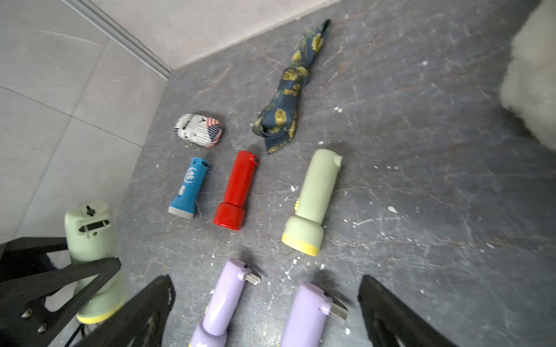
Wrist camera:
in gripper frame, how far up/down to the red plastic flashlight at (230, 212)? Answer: Down: 93 millimetres.
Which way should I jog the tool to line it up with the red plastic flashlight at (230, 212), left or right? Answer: Left.
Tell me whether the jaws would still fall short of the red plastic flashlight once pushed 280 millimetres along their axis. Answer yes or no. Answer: no
